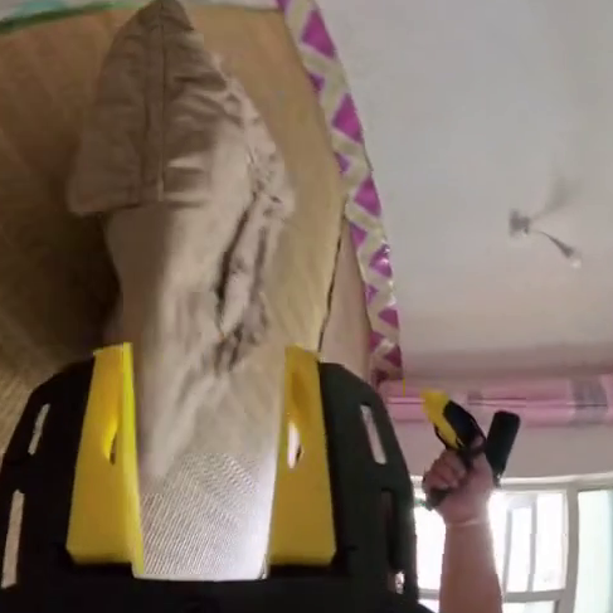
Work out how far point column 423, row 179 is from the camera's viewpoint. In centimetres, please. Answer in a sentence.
Point column 423, row 179 has a depth from the camera of 162 centimetres.
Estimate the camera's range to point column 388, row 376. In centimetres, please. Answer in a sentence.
From the lens, point column 388, row 376 is about 260 centimetres away.
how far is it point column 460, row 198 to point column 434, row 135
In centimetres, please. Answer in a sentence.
The real-world distance between point column 460, row 198 and point column 434, row 135 is approximately 33 centimetres.
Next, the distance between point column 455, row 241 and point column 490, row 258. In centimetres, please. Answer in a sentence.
The direct distance between point column 455, row 241 and point column 490, row 258 works out to 23 centimetres.
